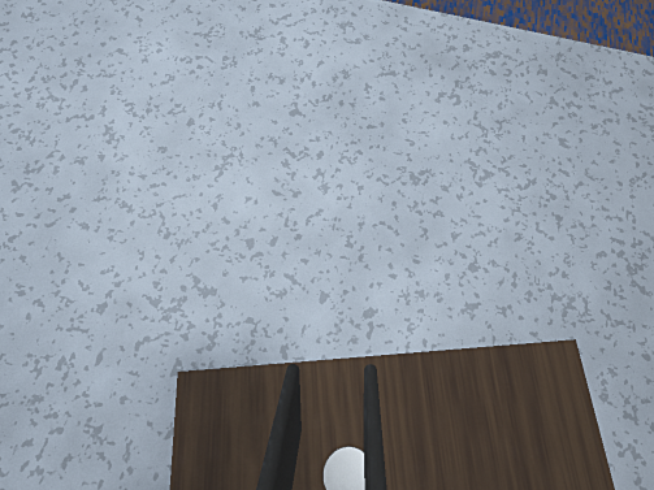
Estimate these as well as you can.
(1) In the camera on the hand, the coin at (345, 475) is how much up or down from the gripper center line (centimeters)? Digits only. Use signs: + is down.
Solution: 10.0
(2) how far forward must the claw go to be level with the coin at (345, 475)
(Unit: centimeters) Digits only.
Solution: 6.7
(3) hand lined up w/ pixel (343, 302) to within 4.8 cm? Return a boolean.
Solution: true
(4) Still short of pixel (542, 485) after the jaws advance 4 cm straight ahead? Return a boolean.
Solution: true
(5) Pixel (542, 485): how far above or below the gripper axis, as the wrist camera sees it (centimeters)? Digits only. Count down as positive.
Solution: 11.1
